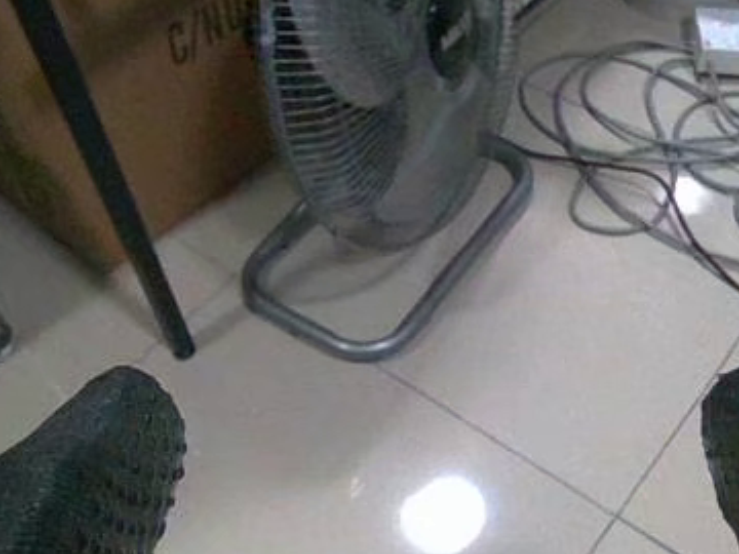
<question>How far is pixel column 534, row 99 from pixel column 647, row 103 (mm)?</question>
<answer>155 millimeters</answer>
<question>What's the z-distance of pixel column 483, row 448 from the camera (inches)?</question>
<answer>34.1 inches</answer>
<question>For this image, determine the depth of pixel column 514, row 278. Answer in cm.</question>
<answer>100.3 centimeters</answer>
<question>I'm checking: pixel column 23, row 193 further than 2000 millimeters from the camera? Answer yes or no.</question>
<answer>no</answer>
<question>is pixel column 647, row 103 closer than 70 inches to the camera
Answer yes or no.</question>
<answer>yes</answer>
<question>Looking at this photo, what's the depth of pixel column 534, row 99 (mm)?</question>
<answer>1207 millimeters</answer>
